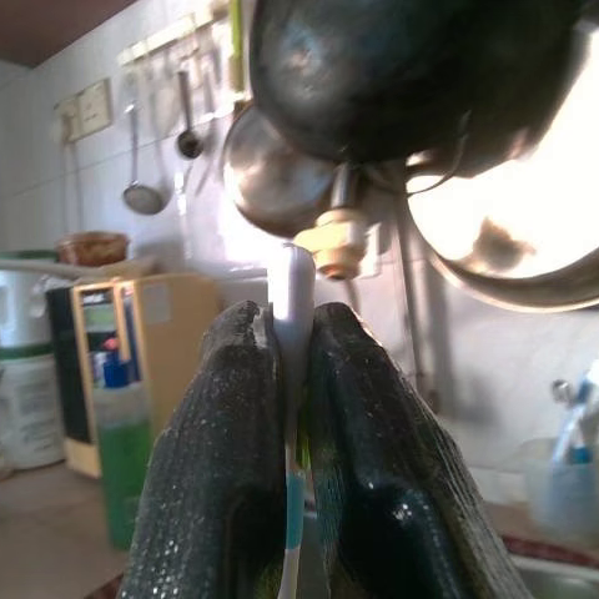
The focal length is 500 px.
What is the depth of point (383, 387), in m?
0.068
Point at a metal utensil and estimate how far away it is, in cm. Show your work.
Location: (191, 144)
Edges: (190, 84), (190, 159)
Size in pixels = 159 - 84 = 75 px
True size ~ 10.8 cm
Distance = focal length * true size / size in pixels = 500 * 10.8 / 75 = 72.0 cm
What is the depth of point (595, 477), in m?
0.428
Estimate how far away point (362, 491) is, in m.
0.058
